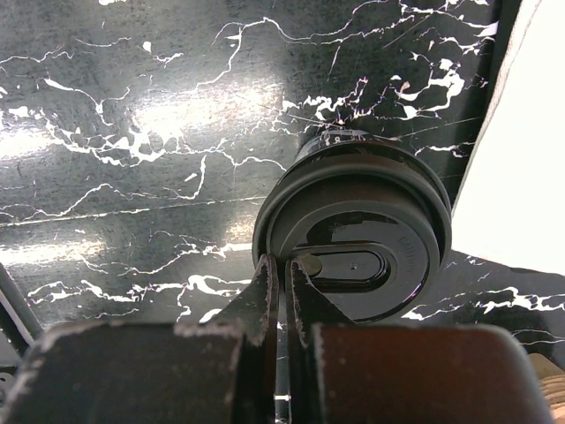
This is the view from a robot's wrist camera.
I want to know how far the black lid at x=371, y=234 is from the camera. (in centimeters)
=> 14.0 centimeters
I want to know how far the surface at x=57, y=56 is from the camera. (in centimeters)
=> 22.8 centimeters
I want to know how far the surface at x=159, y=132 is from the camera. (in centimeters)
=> 24.7 centimeters
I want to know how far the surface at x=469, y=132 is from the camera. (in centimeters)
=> 23.2 centimeters
